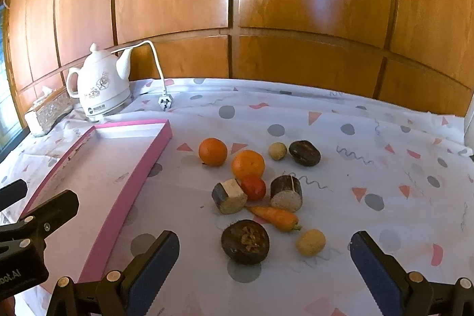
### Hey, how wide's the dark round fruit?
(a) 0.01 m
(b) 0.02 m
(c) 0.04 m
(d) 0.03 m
(c) 0.04 m

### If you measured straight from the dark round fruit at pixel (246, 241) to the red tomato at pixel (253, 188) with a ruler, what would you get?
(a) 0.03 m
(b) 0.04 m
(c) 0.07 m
(c) 0.07 m

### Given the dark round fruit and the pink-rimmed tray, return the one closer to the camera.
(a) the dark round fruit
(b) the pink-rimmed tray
(a) the dark round fruit

